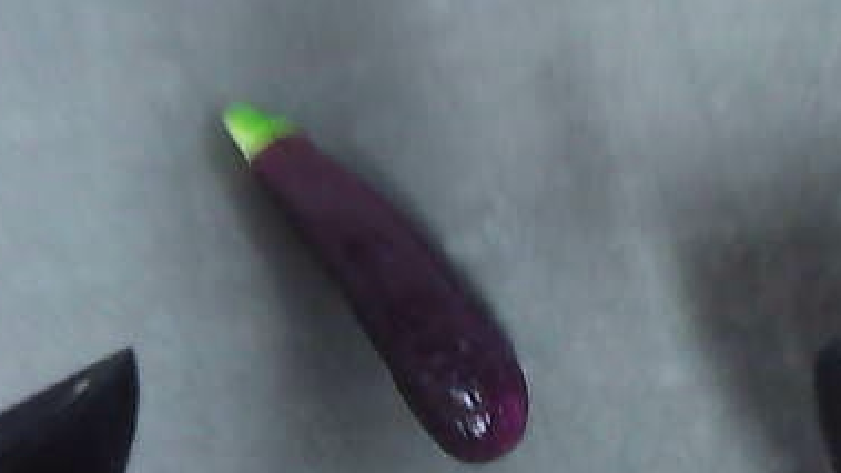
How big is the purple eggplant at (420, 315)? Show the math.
Physical size ≈ 15.4 cm
Endpoints: (294, 125), (509, 449)
Apparent size = √((509 − 294)² + (449 − 125)²) = 389 px
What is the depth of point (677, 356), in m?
0.405
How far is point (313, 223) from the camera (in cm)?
38.3
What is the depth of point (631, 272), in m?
0.415
